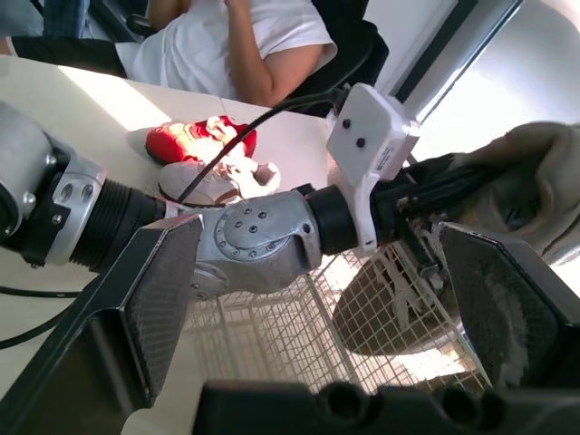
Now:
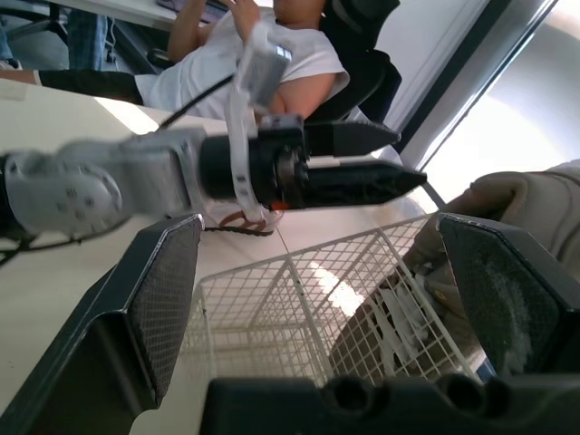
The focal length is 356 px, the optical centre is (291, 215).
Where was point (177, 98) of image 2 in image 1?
[161, 69]
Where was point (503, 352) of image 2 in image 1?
on the gripper
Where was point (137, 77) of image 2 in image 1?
[117, 46]
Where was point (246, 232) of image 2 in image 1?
hidden
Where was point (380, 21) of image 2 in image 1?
out of view
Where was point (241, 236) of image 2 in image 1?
hidden
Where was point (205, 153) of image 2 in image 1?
moved
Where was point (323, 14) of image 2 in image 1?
out of view
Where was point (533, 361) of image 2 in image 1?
on the gripper
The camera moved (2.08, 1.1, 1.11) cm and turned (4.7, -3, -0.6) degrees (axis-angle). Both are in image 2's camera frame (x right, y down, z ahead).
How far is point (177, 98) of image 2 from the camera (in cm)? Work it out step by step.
Match in image 1: (161, 69)
Lens distortion: small
With the camera's turn undone = (161, 69) rotated by (-4.7, 3, 0.6) degrees = (186, 103)
Disparity in x = 186 - 177 = 9 px, too small to triangulate
Estimated depth ≈ 92.0 cm
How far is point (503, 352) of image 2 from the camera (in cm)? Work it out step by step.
Match in image 1: it moves with the camera, so can't triangulate
Estimated depth ≈ 7.2 cm
